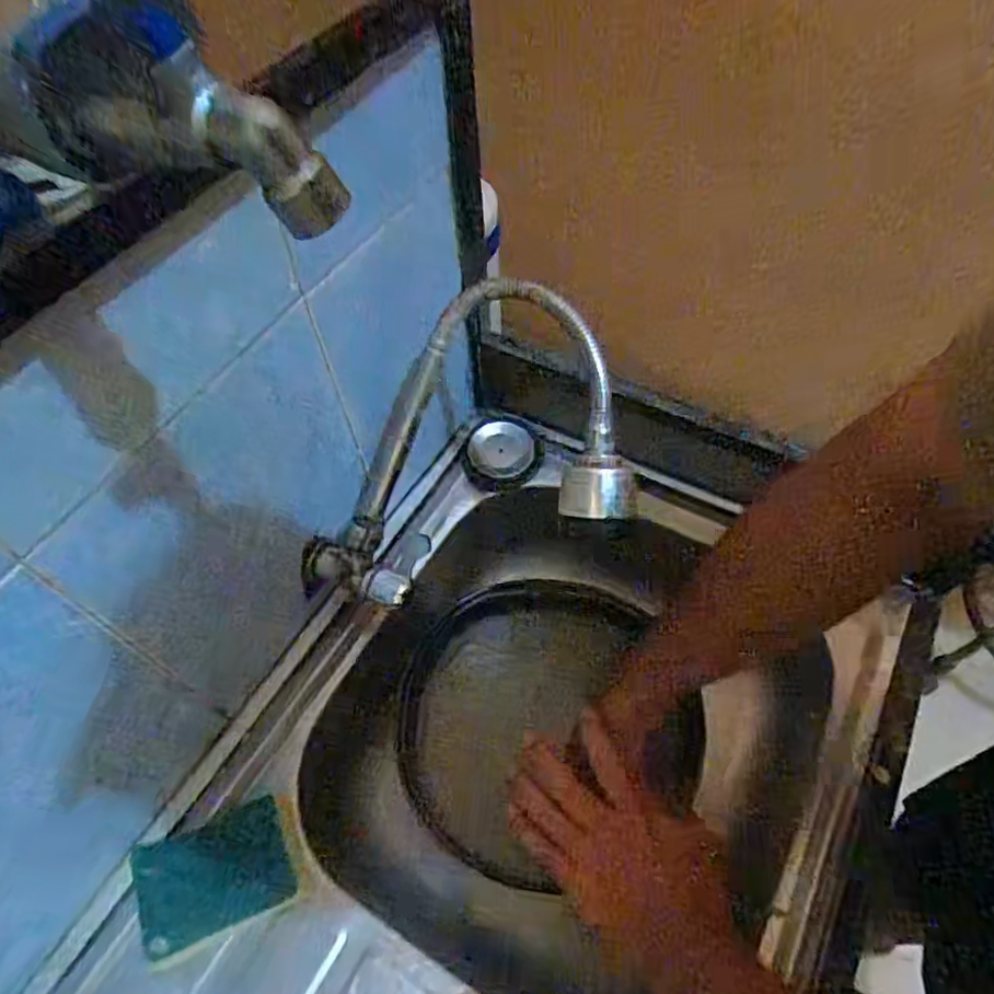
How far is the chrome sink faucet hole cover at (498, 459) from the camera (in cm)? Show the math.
Endpoints: (463, 452), (542, 452)
Actual size: about 7.7 cm
Size in the image = 542 - 463 = 79 px
Focal length: about 670 px
Distance from the camera = focal length * actual size / size in the image = 670 * 7.7 / 79 = 65.3 cm
